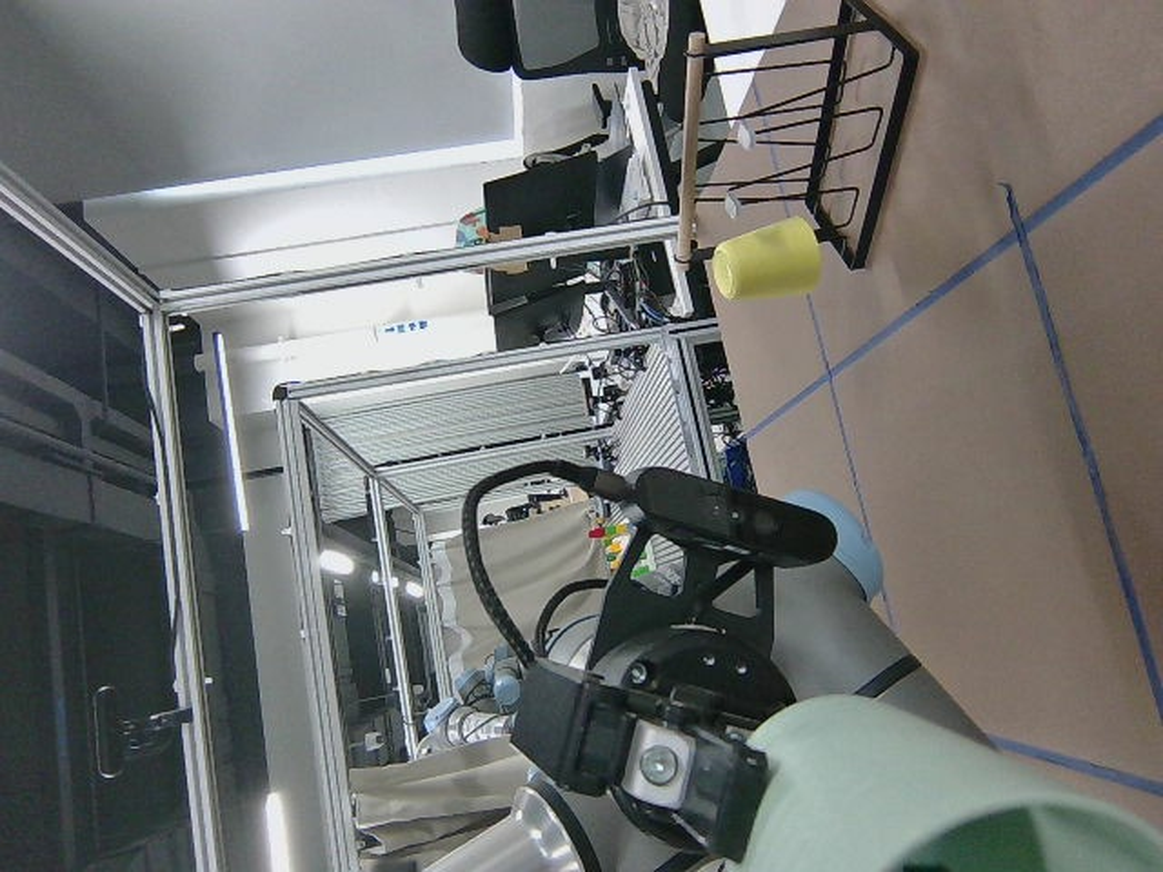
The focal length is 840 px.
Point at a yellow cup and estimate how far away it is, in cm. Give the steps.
Position in the image: (769, 262)
Edges: (714, 264), (820, 253)
Apparent span = √((820 − 714)² + (264 − 253)²) = 107 px
True span ≈ 10.1 cm
Distance = focal length × true span / apparent span = 840 × 10.1 / 107 = 79.3 cm
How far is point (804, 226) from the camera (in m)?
0.81
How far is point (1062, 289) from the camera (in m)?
0.58
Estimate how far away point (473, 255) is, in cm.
140.7
